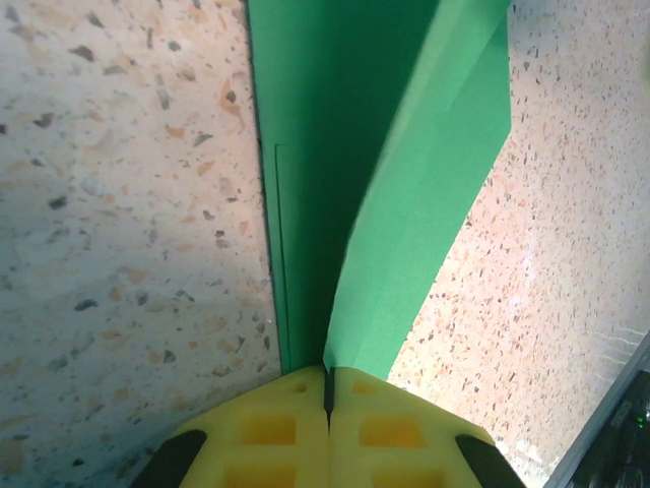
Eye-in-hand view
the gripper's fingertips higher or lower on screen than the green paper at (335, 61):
lower
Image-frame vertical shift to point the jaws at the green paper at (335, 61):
up
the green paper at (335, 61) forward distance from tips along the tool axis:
0.026 m
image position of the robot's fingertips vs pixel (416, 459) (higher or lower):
higher
